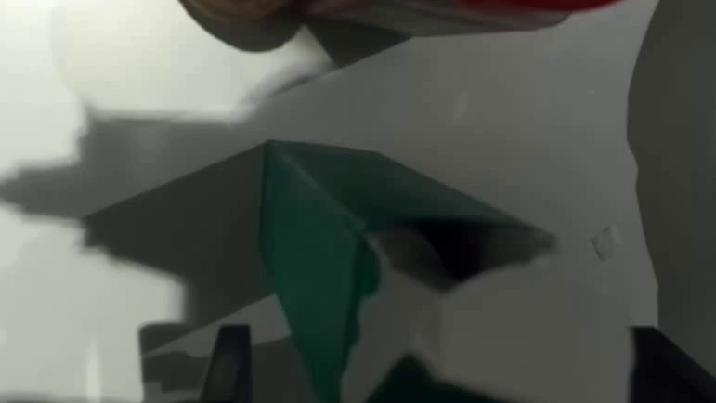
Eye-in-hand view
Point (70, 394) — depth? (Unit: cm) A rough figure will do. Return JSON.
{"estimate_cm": 21}

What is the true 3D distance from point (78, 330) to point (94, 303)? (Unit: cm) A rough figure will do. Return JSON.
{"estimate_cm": 1}

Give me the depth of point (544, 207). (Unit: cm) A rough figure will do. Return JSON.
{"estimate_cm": 23}

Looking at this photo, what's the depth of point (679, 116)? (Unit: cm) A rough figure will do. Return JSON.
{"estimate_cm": 24}

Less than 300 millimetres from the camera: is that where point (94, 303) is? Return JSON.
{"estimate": true}

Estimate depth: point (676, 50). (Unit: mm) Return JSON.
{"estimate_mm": 233}

